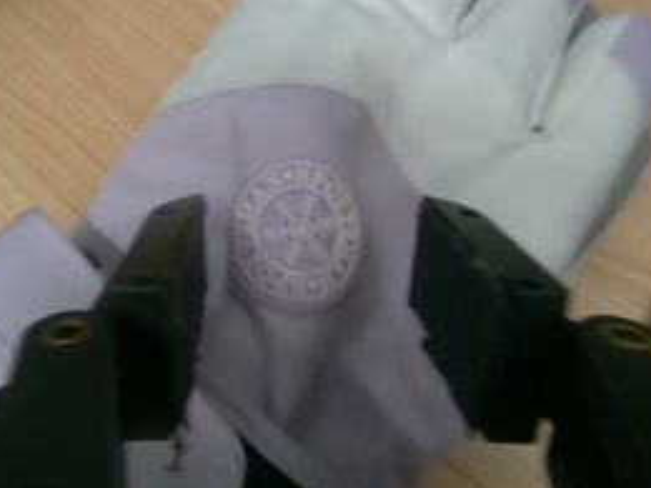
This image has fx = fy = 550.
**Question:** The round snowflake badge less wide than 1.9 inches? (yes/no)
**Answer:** Yes.

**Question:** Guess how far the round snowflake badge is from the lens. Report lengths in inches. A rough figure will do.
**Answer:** ~4 inches.

